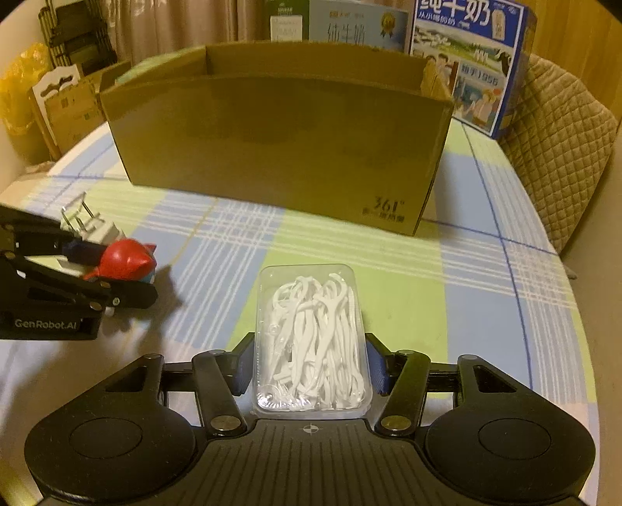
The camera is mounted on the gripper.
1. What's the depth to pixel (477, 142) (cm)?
40.3
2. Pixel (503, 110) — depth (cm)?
37.1
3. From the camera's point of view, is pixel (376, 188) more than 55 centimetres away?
no
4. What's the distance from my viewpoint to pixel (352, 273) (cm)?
15.2
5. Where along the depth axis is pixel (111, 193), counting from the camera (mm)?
297
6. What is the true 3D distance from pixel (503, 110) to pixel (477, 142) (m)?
0.088
